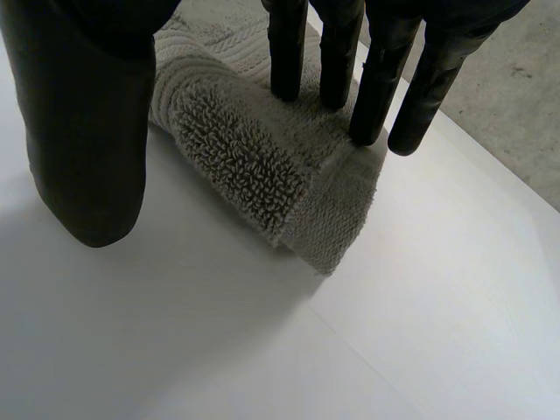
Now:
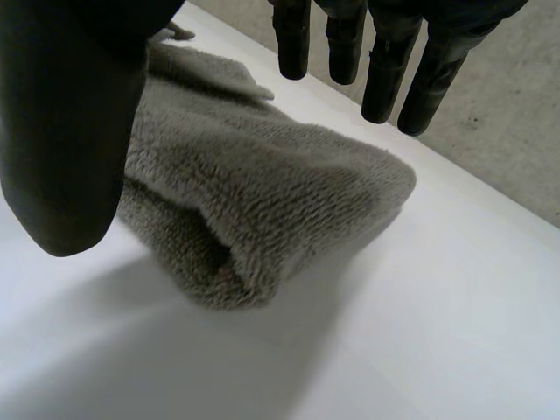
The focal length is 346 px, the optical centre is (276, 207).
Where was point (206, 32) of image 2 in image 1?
out of view
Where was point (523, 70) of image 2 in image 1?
out of view
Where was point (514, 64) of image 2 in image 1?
out of view
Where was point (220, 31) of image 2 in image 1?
out of view
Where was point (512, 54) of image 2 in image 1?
out of view
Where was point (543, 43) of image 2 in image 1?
out of view
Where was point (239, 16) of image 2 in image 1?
out of view
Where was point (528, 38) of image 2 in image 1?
out of view
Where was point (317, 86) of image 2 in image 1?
out of view
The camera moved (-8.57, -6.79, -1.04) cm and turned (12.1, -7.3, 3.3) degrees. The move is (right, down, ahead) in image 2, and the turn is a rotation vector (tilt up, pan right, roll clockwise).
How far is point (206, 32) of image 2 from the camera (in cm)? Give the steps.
Same point in image 1: out of view, so can't triangulate
Depth by eye: about 65.7 cm
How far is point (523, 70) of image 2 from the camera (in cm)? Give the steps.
Same point in image 1: out of view, so can't triangulate
Depth by eye: about 52.2 cm
